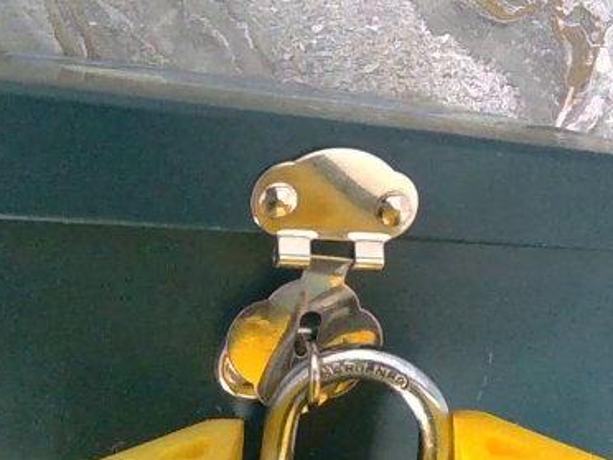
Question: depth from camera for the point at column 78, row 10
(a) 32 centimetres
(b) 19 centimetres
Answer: (b)

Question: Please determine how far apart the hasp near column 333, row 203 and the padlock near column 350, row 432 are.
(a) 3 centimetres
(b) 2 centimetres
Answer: (a)

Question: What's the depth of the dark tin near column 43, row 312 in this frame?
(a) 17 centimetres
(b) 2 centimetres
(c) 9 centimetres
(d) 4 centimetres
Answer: (c)

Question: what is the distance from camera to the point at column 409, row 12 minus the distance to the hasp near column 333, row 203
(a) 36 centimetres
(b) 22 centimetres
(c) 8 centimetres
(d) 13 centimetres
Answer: (d)

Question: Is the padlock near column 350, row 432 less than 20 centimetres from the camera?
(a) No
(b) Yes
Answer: (b)

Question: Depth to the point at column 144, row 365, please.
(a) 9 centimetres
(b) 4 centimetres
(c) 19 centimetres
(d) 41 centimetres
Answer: (a)

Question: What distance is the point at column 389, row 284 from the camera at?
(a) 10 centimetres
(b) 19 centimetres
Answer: (a)

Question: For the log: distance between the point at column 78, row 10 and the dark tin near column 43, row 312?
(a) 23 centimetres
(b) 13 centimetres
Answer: (b)

